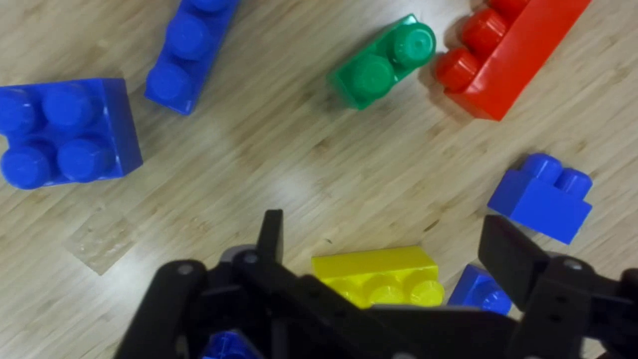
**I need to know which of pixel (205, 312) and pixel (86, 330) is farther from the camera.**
Pixel (86, 330)

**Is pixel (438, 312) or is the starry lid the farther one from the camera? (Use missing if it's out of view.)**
missing

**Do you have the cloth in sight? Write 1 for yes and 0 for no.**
0

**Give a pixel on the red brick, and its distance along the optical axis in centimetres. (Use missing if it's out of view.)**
(518, 60), 26.1 centimetres

